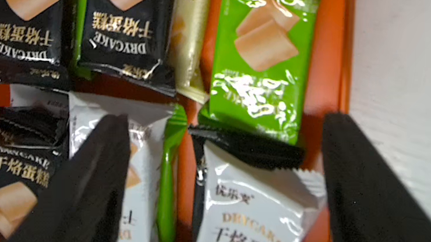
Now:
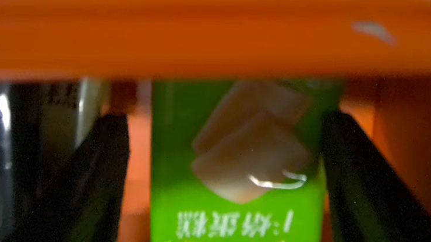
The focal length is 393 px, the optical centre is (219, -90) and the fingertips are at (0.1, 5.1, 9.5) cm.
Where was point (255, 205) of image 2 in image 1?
[265, 73]
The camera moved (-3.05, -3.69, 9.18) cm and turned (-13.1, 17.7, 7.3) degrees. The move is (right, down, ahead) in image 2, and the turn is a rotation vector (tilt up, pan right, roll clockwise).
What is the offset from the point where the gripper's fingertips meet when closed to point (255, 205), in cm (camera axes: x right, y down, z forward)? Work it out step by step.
Same point in image 1: (265, 73)
Lens distortion: small
Corrected for the turn = (265, 73) rotated by (13.1, -17.7, -7.3) degrees = (157, -24)
Disparity in y = -24 - 205 = -229 px
Pixels from centre = -24 - (-90) = 66 px
Depth = (focal length · move down - pixels from centre · move ahead) / disparity = (393 · (-3.69) - 66 · 9.18) / (-229) = (-1450.17 - 605.88) / (-229) = -2056.05 / (-229) = 9.0 cm
Right of the camera ≈ 0.8 cm
Down from the camera ≈ 6.3 cm
Offset = (right, down, depth) - fingertips = (0.8, 6.3, 9.0) - (0.1, 5.1, 9.5) = (0.7, 1.2, -0.5) cm
Would closing now pinch that exact spot? yes
